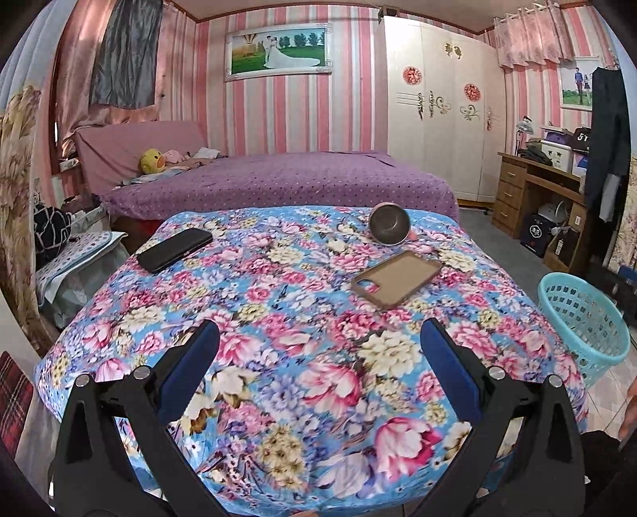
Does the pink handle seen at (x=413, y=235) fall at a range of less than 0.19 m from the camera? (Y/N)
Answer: N
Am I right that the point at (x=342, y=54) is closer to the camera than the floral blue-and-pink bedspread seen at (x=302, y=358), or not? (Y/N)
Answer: N
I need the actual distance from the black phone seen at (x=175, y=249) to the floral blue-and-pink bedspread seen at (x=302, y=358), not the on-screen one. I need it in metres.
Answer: 0.322 m
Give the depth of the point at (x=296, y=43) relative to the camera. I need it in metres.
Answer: 2.176 m
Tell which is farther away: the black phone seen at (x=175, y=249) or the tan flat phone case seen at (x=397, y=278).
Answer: the black phone
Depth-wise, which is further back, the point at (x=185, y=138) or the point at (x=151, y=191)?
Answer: the point at (x=185, y=138)
